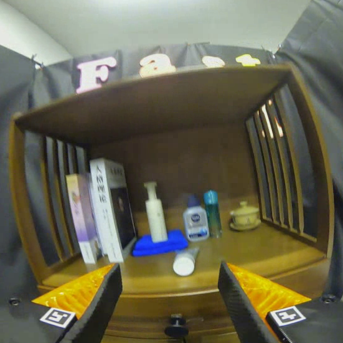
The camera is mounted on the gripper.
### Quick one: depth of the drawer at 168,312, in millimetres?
Around 247 millimetres

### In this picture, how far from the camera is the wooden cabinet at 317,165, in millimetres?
Around 278 millimetres

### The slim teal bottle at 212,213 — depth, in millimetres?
Around 516 millimetres

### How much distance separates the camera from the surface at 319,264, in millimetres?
Around 236 millimetres

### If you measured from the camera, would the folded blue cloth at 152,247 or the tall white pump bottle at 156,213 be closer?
The folded blue cloth

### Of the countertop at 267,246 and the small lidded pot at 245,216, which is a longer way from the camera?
The small lidded pot

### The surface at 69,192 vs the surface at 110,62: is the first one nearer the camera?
Yep

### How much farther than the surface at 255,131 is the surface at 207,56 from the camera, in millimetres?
Around 690 millimetres

